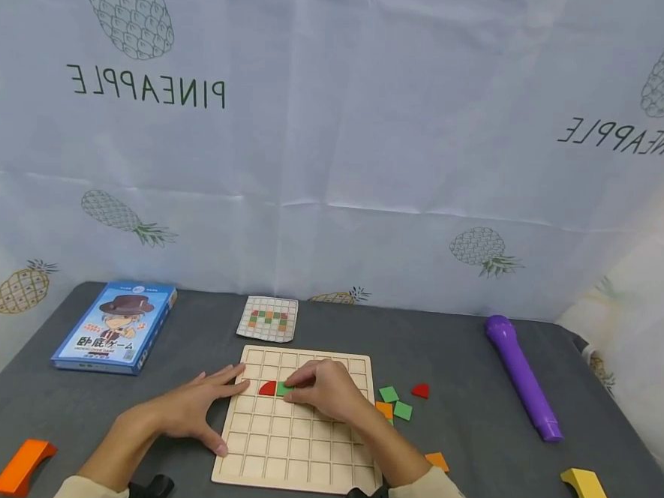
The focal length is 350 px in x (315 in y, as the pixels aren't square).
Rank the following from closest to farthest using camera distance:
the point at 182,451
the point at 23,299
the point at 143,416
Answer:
1. the point at 143,416
2. the point at 182,451
3. the point at 23,299

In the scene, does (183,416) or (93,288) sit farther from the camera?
(93,288)

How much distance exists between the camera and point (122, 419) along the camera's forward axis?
38.2 cm

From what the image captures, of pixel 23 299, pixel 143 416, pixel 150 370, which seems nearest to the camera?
pixel 143 416

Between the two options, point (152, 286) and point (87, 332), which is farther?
point (152, 286)

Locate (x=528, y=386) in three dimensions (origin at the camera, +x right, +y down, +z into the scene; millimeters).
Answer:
(316, 247, 589)

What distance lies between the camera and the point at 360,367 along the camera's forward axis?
598 millimetres

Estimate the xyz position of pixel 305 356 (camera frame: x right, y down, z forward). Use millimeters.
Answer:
(-48, 210, 607)

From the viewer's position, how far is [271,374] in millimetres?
564

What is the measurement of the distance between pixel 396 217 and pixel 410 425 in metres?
0.357

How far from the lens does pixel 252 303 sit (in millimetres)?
682

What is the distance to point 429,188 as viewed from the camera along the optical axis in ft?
1.758

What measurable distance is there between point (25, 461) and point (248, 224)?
0.444 metres

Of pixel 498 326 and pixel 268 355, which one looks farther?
pixel 498 326

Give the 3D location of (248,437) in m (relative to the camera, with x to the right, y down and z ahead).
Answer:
(-0.120, 0.298, 0.481)

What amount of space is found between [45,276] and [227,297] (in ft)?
1.179

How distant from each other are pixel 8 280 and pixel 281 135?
0.599m

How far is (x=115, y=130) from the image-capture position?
1.434ft

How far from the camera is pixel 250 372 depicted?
0.563m

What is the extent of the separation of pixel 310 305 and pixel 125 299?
358mm

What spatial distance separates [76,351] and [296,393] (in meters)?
0.360

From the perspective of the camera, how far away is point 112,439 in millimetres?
366

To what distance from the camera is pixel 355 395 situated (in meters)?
0.475
